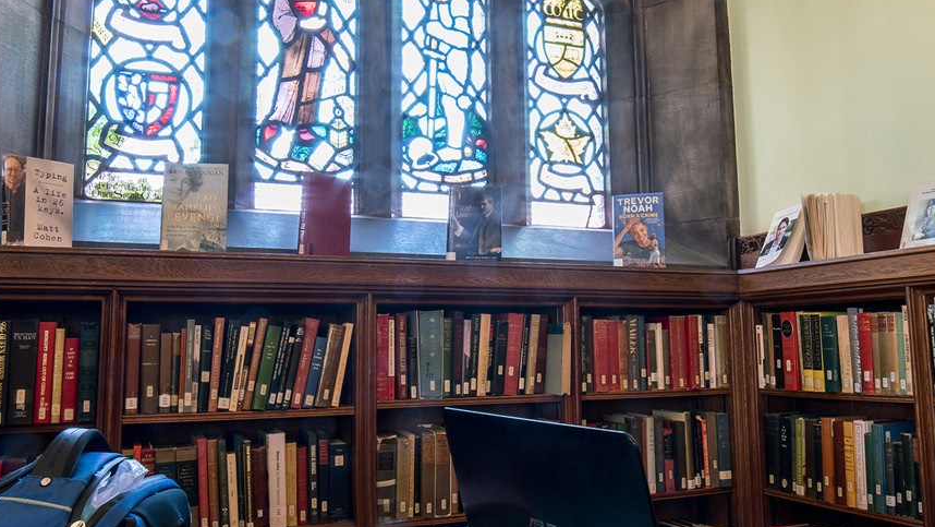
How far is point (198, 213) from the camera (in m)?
2.10
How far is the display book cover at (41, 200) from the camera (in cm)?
198.3
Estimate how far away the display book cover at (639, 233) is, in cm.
263.1
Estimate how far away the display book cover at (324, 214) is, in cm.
227.3
